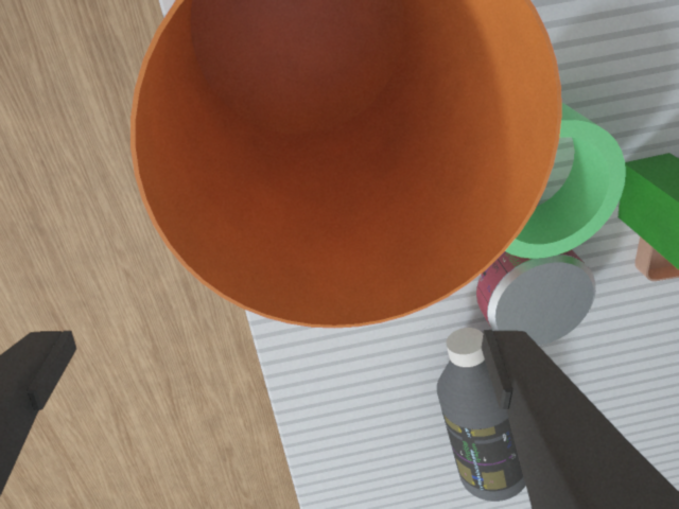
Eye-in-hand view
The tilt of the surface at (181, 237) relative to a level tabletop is 90 degrees.
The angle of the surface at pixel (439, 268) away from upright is 0 degrees.
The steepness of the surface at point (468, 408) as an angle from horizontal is 41 degrees.
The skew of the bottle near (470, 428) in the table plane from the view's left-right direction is 74 degrees.
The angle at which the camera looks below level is 58 degrees.
